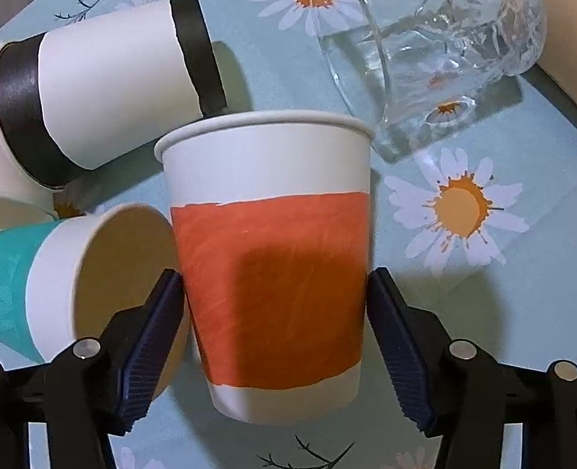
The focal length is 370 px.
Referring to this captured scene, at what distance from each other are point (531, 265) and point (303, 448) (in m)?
0.13

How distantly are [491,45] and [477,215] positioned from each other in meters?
0.08

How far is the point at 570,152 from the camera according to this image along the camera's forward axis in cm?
15.4

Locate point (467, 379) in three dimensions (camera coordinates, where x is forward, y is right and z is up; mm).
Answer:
(71, 39, -33)

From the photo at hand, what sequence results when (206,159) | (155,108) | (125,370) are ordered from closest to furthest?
(125,370), (206,159), (155,108)

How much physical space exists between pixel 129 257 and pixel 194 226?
0.03 metres

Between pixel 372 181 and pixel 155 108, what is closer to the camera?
pixel 155 108

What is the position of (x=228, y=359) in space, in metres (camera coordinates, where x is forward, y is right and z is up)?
(0.107, -0.017, -0.038)

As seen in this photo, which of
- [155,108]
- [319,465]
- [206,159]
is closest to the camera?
[206,159]

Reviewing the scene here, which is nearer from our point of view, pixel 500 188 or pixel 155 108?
pixel 155 108

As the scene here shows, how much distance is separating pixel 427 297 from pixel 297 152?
0.10m

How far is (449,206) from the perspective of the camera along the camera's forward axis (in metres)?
0.16

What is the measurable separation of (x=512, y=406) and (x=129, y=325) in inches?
3.74

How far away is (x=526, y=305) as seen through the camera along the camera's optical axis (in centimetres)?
15.0

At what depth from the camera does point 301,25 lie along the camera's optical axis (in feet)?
0.56

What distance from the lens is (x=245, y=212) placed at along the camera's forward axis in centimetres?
9.8

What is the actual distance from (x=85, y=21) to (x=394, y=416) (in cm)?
21.4

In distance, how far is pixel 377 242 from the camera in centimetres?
15.9

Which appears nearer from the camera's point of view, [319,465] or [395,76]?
[395,76]

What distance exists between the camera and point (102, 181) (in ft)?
0.56

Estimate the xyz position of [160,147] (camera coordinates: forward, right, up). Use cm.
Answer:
(10.8, -3.9, 2.6)

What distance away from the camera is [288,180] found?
0.321 feet

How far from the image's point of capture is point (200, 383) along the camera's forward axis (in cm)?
15.9
